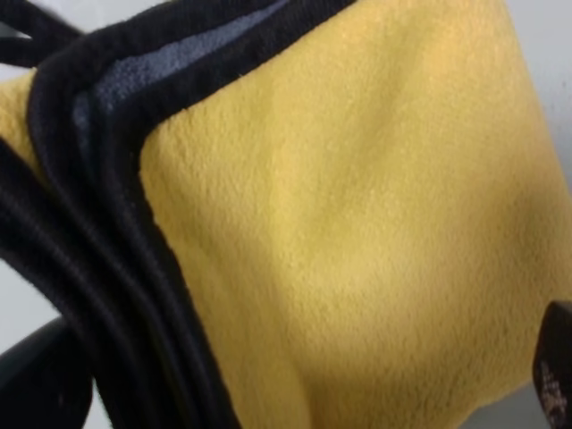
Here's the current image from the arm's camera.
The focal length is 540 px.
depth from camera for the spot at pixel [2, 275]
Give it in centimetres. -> about 18.8 centimetres
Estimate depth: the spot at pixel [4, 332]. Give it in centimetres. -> about 19.3 centimetres
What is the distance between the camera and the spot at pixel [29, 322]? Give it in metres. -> about 0.192 metres
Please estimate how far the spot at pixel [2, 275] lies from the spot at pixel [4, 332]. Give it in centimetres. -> about 2.1 centimetres
